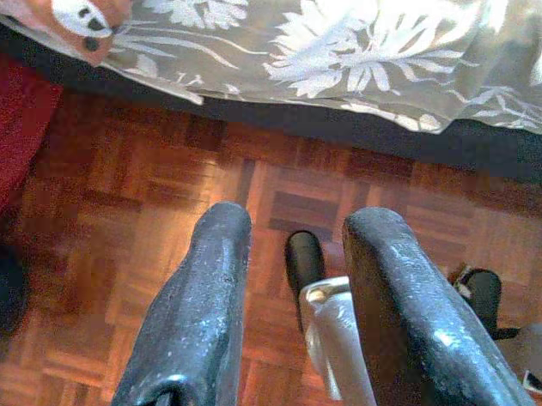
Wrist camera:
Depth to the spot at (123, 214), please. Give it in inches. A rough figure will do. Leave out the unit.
28
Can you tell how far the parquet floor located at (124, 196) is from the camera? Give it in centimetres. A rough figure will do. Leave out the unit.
70
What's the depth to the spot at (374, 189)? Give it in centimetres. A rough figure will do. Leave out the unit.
68
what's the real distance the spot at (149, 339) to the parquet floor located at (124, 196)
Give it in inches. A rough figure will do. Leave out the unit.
28
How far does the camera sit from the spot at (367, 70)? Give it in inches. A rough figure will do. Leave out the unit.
14
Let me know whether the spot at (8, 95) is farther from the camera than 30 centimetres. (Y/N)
Y.
